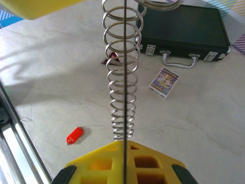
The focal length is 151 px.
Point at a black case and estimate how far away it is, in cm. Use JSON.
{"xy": [179, 30], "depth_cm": 47.9}
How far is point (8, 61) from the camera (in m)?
0.478
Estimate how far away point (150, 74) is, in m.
0.478
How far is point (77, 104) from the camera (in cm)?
42.2
